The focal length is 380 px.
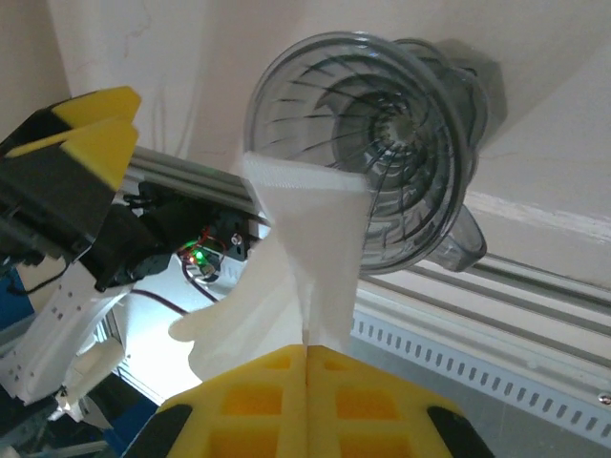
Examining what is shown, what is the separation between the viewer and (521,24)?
0.798ft

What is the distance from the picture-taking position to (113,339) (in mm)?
855

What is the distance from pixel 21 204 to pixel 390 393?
0.215m

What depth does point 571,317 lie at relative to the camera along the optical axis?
0.300 metres

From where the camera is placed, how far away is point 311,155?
0.204 meters

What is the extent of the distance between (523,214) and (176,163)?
400 millimetres

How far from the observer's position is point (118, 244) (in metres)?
0.392

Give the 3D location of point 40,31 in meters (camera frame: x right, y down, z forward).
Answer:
(-0.399, -0.301, 0.564)

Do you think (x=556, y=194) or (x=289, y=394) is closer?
(x=289, y=394)

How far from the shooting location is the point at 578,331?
11.88 inches

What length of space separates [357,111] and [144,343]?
0.758m

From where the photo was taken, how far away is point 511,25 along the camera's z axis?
9.69 inches

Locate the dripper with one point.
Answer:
[382,124]

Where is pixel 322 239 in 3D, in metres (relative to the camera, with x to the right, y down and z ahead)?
(0.006, 0.004, 0.128)

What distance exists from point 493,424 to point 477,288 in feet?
0.533

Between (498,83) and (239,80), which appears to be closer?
(498,83)

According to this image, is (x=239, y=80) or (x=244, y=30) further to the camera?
(x=239, y=80)

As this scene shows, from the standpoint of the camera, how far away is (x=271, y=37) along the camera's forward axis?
1.128 feet
